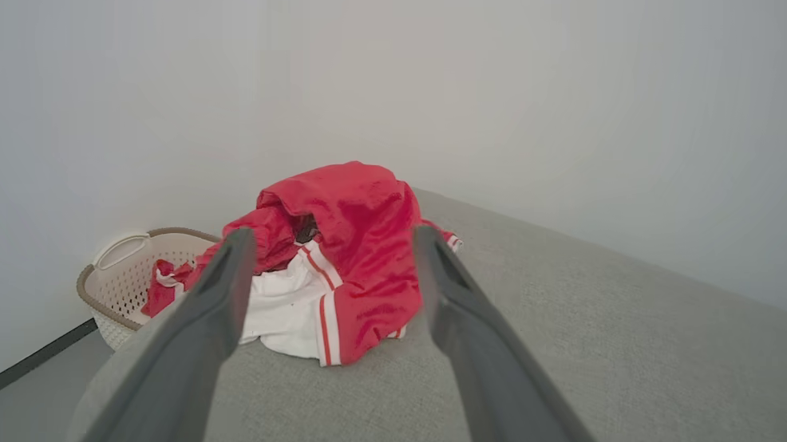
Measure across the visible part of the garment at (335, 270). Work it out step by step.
Actual size ≈ 16.0 cm
Edges: (316, 169), (352, 361)
Apparent size = √((352 - 316)² + (361 - 169)²) = 195 px
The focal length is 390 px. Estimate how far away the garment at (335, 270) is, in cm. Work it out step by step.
Depth = focal length · actual size / apparent size = 390 · 16.0 / 195 = 32.0 cm
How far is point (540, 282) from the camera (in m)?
0.371
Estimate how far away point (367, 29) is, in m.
0.686
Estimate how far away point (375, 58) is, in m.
0.698
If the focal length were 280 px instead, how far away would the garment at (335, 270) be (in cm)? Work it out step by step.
Depth = focal length · actual size / apparent size = 280 · 16.0 / 195 = 23.0 cm
